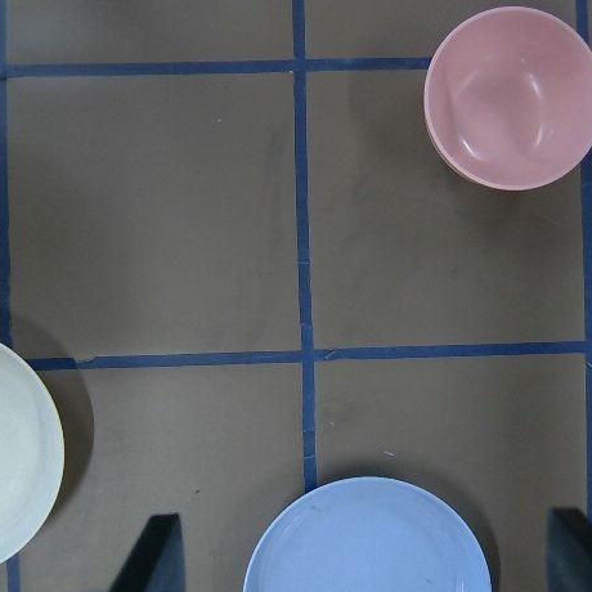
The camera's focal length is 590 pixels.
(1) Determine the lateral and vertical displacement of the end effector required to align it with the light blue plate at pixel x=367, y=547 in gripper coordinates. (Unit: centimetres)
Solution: 3 right; 17 down
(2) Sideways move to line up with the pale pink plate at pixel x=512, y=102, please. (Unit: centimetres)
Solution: 15 right
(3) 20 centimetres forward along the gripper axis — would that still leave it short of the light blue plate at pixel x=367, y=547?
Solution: Yes.
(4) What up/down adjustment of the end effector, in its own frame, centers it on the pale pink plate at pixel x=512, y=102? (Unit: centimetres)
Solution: 20 up
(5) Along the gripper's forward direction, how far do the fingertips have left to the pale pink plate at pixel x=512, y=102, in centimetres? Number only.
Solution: 35
